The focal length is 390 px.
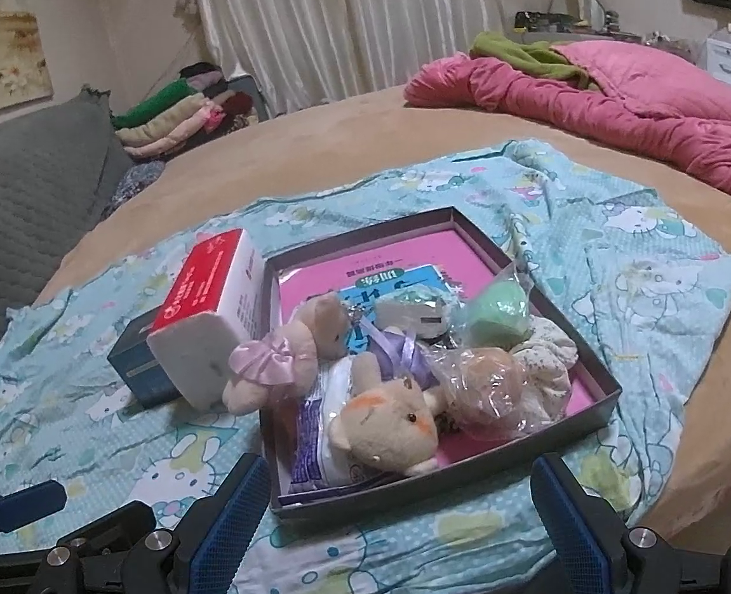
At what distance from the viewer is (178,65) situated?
7.287 feet

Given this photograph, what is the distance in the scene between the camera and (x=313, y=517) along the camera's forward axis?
0.20 metres

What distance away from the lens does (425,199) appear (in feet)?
1.79

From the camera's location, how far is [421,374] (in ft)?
0.76

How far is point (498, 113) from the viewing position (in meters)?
0.93

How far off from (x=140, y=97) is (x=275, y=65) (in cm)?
99.6

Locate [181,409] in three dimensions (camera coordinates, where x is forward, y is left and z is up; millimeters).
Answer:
(330, 176, -99)

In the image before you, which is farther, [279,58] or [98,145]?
[279,58]

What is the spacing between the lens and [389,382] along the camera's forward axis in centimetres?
21.3

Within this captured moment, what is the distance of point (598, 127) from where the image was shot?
63.8 centimetres

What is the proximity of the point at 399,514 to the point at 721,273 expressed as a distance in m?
0.37

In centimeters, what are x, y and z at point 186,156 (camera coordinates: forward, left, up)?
(159.4, 82.5, 66.4)

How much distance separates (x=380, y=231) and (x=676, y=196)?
1.452 feet

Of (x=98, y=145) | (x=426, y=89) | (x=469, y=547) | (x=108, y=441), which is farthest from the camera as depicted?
(x=98, y=145)

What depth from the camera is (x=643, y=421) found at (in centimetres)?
20.4

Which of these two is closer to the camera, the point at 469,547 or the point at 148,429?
the point at 469,547

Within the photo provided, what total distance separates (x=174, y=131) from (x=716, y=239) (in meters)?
2.10
